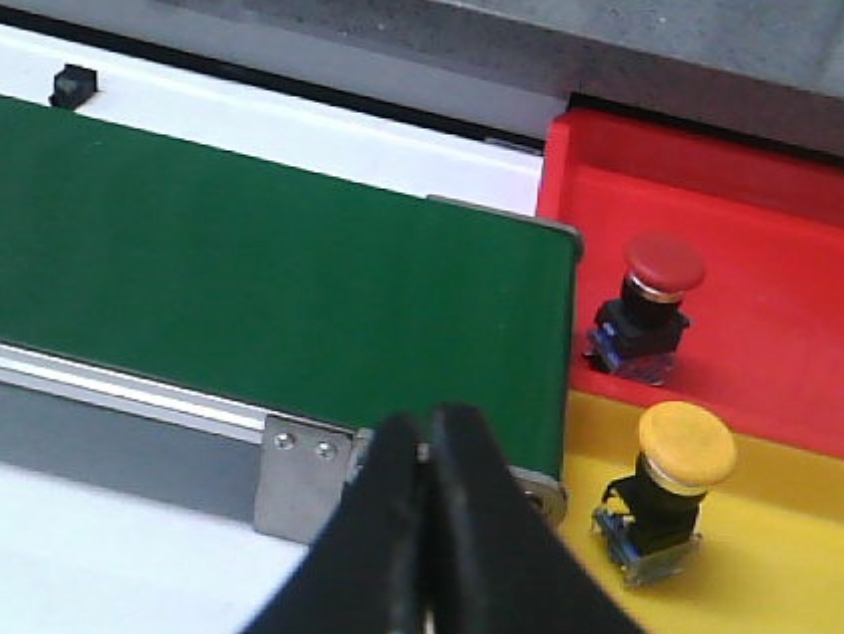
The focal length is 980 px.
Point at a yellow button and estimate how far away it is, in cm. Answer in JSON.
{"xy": [684, 442], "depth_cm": 37.2}
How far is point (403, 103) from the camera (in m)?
0.657
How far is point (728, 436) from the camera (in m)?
0.377
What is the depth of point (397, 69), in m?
0.640
